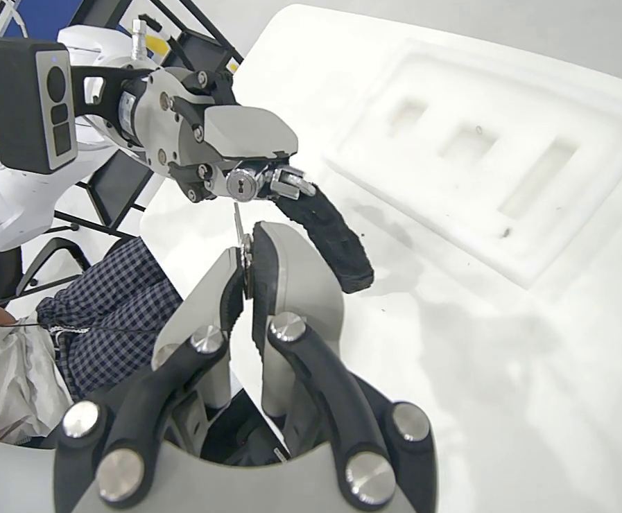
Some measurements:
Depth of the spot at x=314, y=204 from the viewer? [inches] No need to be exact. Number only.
8
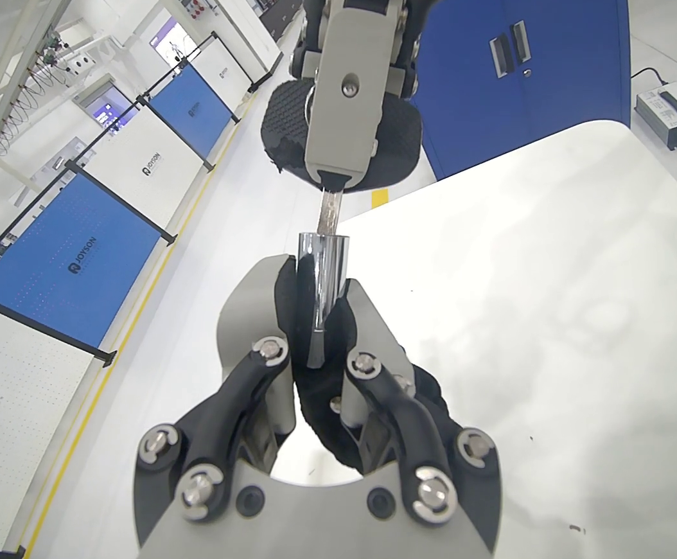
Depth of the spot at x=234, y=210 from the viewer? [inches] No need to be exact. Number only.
109
